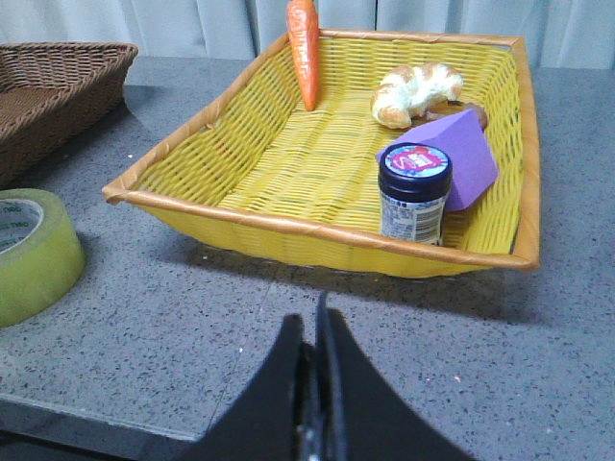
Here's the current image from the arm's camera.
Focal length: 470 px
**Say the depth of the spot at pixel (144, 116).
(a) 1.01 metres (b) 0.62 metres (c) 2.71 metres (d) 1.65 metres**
(b) 0.62 metres

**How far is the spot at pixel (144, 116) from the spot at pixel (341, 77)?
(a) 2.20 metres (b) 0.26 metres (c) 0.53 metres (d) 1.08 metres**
(b) 0.26 metres

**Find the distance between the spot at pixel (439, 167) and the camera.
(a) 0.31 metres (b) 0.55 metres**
(a) 0.31 metres

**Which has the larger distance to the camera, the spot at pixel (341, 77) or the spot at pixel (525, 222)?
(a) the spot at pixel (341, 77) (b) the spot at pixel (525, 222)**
(a) the spot at pixel (341, 77)

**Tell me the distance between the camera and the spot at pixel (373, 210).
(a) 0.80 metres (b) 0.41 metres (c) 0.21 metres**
(b) 0.41 metres

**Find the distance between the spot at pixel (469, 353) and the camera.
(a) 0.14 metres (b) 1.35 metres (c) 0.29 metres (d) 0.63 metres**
(c) 0.29 metres

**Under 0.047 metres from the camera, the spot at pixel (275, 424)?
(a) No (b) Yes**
(a) No

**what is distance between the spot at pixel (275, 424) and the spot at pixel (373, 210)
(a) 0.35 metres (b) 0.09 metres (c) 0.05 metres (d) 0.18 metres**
(a) 0.35 metres

